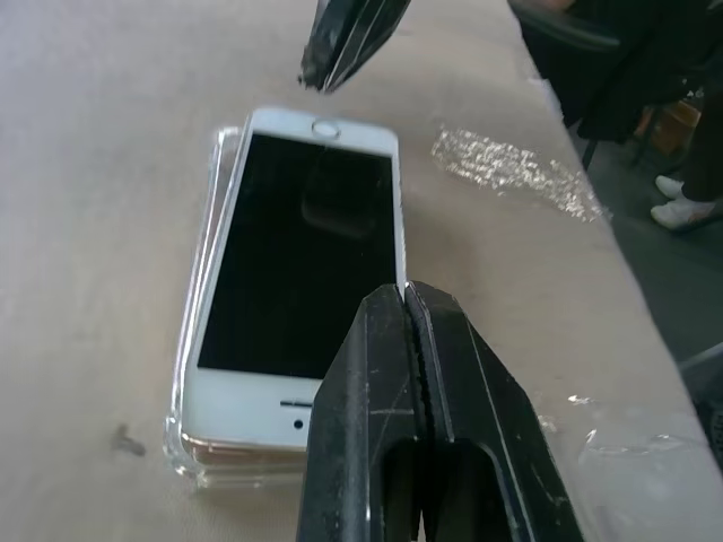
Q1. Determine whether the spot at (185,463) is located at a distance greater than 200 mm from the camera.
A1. No

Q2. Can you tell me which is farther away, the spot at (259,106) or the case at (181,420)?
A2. The spot at (259,106)

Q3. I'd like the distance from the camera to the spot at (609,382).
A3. Around 154 mm

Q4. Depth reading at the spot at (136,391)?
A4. Around 108 mm

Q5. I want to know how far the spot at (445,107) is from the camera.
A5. Around 246 mm

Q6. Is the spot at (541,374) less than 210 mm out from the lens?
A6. Yes

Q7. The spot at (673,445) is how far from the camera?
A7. Around 144 mm

